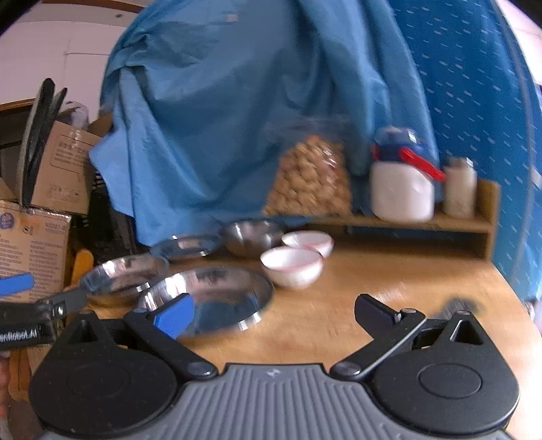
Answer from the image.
Depth order question: does the low wooden shelf at (440,222) come after the wooden table at (389,290) going away from the camera? Yes
What depth would a depth sensor at the camera report for the surface at (264,219)? 507 mm
Please identify which of the surface at (328,347) and the surface at (298,129) is nearest the camera. The surface at (328,347)
the surface at (244,339) further than 200 mm from cam Yes
